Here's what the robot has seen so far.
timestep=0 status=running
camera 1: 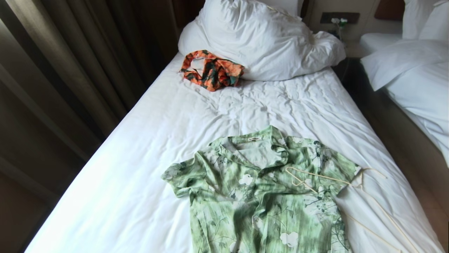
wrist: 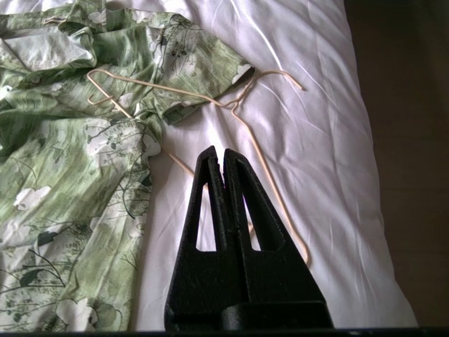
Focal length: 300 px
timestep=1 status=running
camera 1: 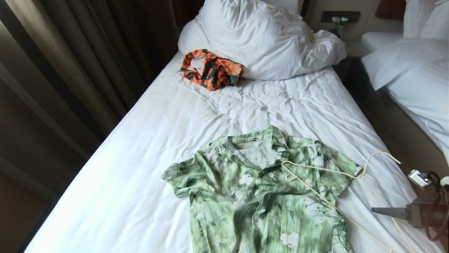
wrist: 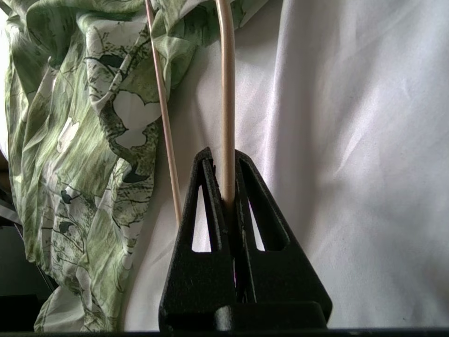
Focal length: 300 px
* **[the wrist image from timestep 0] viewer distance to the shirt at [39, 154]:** 0.380 m
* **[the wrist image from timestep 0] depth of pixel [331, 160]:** 0.398 m
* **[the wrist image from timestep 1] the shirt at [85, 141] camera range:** 0.260 m
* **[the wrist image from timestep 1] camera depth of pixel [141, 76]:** 0.185 m
